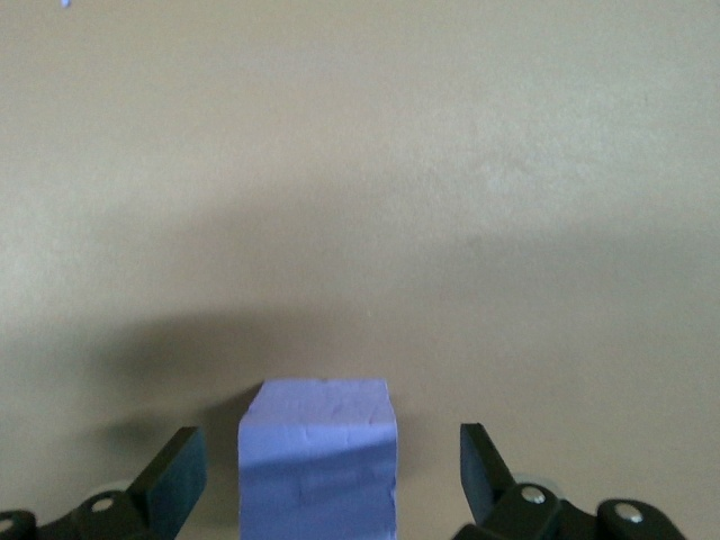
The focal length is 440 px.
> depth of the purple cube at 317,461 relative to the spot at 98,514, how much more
6.0 centimeters
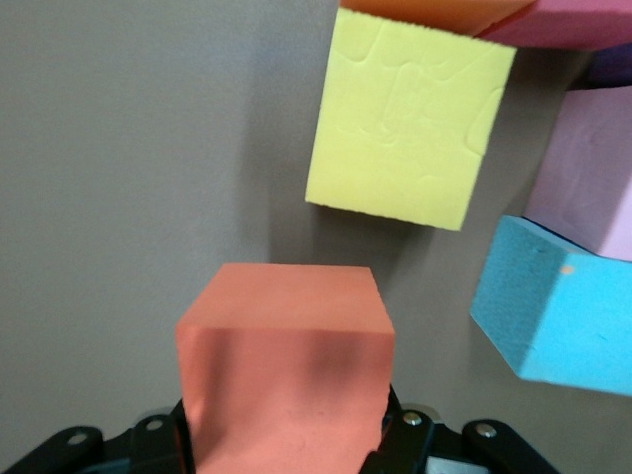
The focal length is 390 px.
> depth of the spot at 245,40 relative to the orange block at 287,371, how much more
7.2 centimeters
